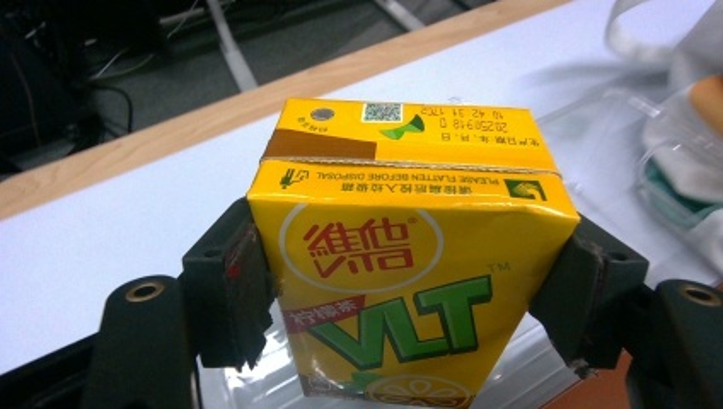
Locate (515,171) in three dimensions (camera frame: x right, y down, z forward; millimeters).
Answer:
(34, -8, 82)

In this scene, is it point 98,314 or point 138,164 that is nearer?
point 98,314

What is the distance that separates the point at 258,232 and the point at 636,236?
0.247 meters

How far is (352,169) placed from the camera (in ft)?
0.271

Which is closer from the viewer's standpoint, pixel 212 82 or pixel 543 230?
pixel 543 230

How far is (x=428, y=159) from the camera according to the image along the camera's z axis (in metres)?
0.085

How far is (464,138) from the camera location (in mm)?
91

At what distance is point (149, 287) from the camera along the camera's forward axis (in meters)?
0.067

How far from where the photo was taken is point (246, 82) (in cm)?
139.4

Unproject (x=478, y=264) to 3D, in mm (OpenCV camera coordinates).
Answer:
(27, 14, 85)

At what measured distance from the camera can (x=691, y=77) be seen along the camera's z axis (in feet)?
0.828

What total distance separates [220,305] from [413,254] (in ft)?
0.137

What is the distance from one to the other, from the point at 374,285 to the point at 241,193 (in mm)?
211

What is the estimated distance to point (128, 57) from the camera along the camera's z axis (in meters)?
1.577

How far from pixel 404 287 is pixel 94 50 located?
2070 mm

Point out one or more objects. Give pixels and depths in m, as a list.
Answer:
- yellow VLT lemon tea carton [401,256]: 0.085 m

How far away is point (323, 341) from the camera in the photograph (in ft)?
0.389
